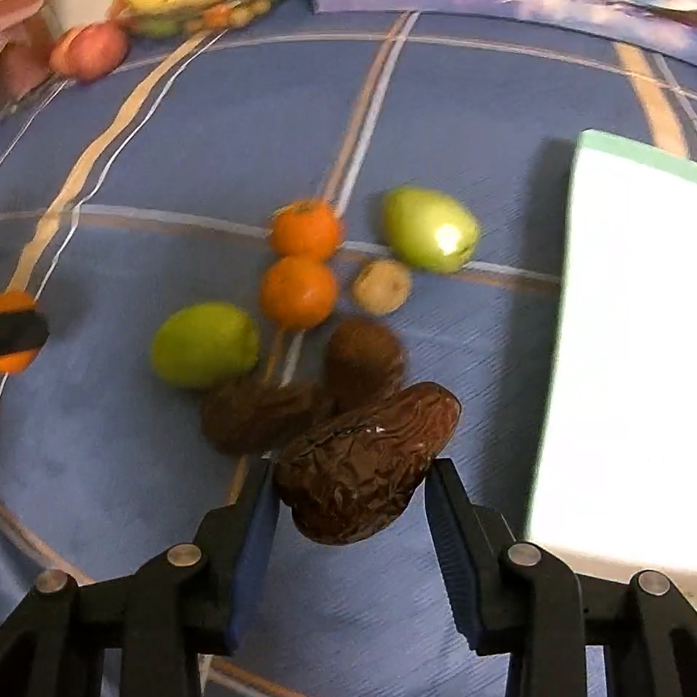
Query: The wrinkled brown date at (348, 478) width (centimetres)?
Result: 2.9
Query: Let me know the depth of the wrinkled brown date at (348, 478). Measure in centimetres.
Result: 10.4
